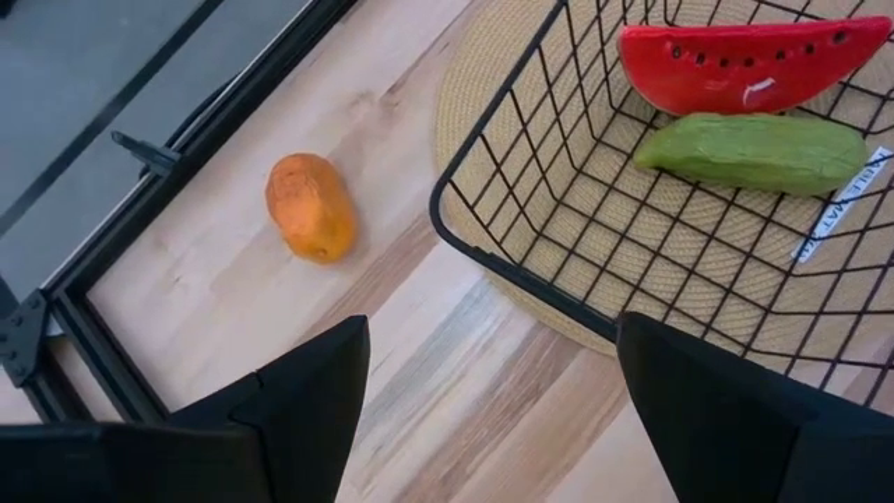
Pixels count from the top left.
Find the distance between the bumpy green vegetable located at (764, 152) and the watermelon slice located at (749, 69).
A: 2.2 inches B: 1.1 inches
A

To grasp the bumpy green vegetable, what opening width is needed?
A: 1.8 inches B: 0.4 inches C: 0.8 inches D: 0.2 inches
A

Say the depth of the watermelon slice.
A: 18.2 inches B: 11.2 inches
B

